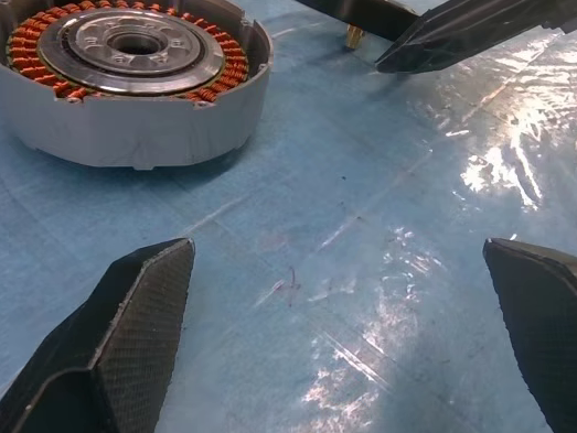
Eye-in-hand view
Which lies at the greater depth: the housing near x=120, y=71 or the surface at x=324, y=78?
the surface at x=324, y=78

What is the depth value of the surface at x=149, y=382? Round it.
about 3 in

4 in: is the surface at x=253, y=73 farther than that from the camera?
yes

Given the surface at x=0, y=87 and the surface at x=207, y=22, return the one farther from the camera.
the surface at x=207, y=22

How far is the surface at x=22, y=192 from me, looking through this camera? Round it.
about 5 in

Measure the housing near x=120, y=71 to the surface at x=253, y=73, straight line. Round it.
about 2 in

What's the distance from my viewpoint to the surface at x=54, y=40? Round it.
about 5 in

